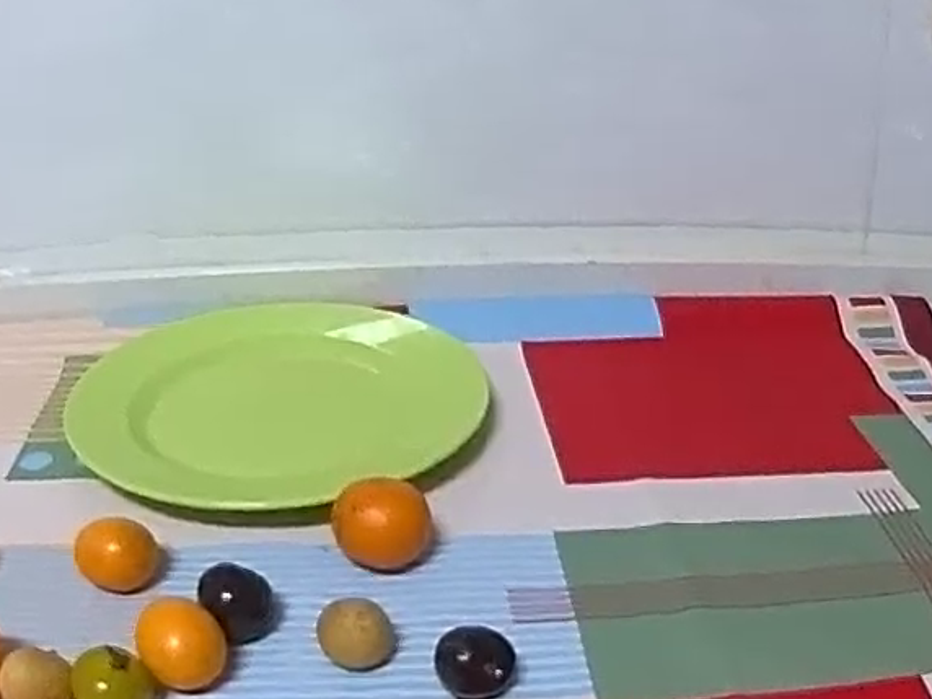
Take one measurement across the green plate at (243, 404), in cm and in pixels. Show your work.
Physical size ≈ 21.8 cm
Opposite edges: (63, 427), (487, 388)
Size in pixels = √((487 − 63)² + (427 − 388)²) = 426 px
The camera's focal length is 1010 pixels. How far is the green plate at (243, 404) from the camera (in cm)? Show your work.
Distance = focal length × physical size / size in pixels = 1010 × 21.8 / 426 = 51.7 cm
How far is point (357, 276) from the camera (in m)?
0.62
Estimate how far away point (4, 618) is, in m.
0.40
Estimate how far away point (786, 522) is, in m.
0.43
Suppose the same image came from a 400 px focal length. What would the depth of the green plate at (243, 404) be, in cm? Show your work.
Distance = focal length × physical size / size in pixels = 400 × 21.8 / 426 = 20.5 cm
